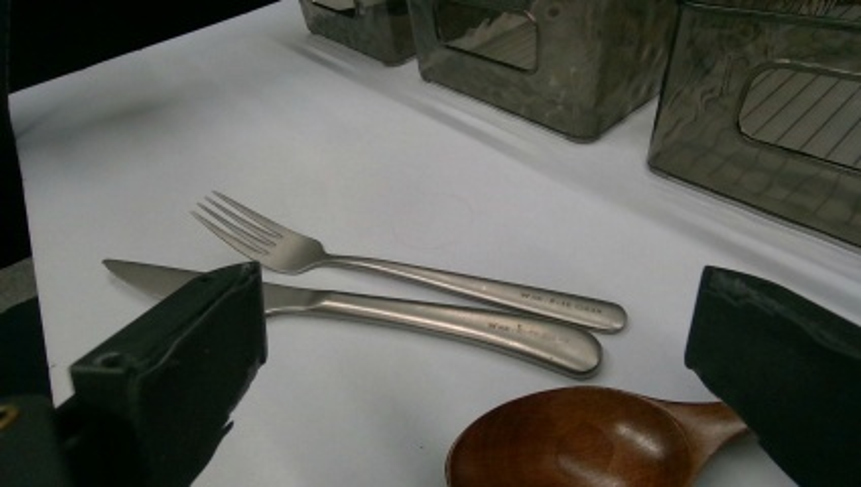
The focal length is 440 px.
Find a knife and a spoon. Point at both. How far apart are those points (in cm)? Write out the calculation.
Knife: at (561, 348), depth ≈ 15.0 cm
Spoon: at (583, 437), depth ≈ 12.8 cm
Offset across the image ≈ 2.1 cm
Depth offset = 15.0 - 12.8 = 2.2 cm
Total distance = sqrt(offset across the image^2 + depth offset^2) = sqrt(2.1^2 + 2.2^2) = 3.0 cm
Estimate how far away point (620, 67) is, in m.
0.215
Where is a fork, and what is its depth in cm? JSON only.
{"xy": [289, 252], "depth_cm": 21.0}
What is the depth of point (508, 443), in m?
0.126
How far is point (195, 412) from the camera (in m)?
0.065
